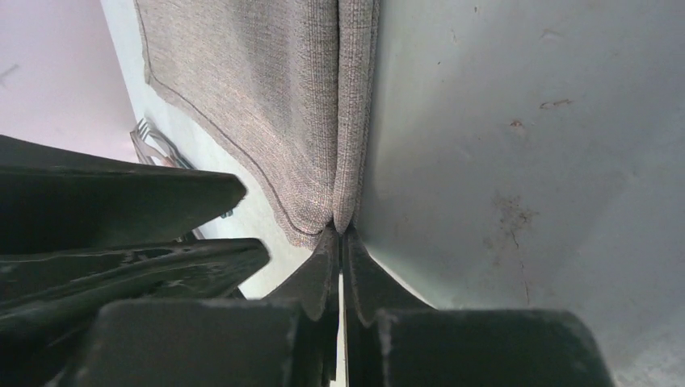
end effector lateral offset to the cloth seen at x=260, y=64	Left: 35 mm.
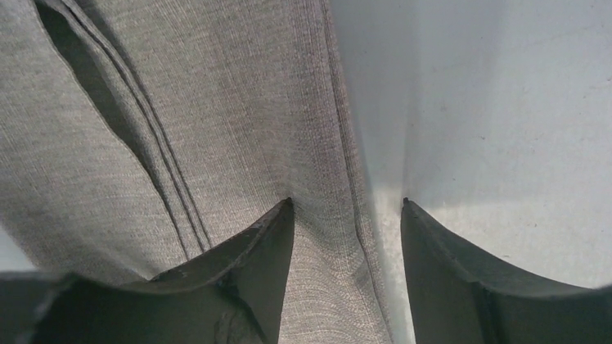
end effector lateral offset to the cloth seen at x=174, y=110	Left: 69 mm.
